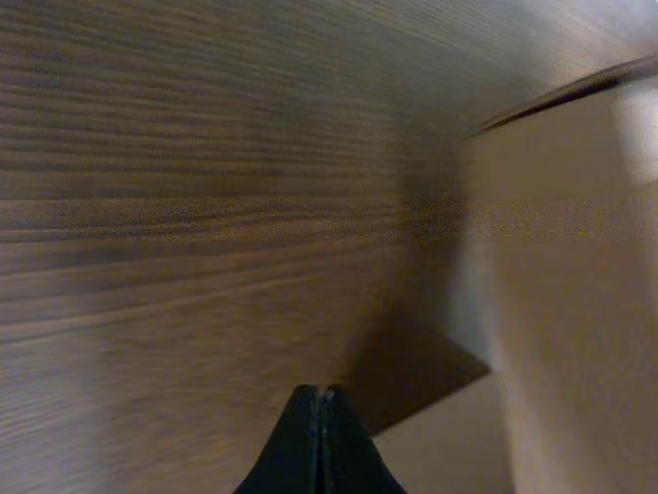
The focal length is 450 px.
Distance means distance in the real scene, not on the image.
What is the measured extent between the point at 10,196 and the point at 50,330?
35mm

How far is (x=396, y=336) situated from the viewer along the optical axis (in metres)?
0.224

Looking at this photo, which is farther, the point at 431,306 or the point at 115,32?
the point at 431,306

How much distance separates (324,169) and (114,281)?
89 millimetres

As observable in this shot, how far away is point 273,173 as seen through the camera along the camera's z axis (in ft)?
0.525

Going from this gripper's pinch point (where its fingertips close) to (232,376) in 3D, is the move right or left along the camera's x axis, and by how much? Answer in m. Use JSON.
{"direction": "left", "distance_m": 0.032}

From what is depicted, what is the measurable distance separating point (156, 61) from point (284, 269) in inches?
3.19

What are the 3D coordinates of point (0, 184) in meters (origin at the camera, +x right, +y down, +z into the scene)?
(-0.078, -0.015, 0.104)

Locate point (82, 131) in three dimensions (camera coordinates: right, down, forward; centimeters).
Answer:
(-6.4, -3.0, 11.5)

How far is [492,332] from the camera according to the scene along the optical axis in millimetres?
303

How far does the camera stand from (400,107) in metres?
0.208

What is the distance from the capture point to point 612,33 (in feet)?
1.399

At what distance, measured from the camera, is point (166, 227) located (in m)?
0.134

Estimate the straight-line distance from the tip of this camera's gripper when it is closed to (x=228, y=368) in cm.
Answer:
6.8

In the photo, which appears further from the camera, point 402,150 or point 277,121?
point 402,150

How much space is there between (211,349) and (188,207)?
4.8 cm

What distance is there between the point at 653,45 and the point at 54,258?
0.689 meters

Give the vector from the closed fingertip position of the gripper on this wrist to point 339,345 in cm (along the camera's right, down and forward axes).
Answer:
(0.6, 0.9, 9.8)

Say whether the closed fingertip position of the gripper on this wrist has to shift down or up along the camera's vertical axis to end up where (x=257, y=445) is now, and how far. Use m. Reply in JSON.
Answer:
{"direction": "down", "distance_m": 0.040}

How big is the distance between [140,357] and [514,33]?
0.286m

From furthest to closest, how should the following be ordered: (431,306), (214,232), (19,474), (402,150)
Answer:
(431,306) > (402,150) > (214,232) > (19,474)

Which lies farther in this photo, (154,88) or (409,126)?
(409,126)

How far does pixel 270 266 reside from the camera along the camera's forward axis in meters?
0.163

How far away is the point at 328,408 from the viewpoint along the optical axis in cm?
8.0

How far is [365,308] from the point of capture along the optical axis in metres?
0.204

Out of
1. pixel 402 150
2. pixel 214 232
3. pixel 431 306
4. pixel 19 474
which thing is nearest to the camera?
pixel 19 474

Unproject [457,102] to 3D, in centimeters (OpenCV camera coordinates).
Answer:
(7.0, -7.9, 24.3)
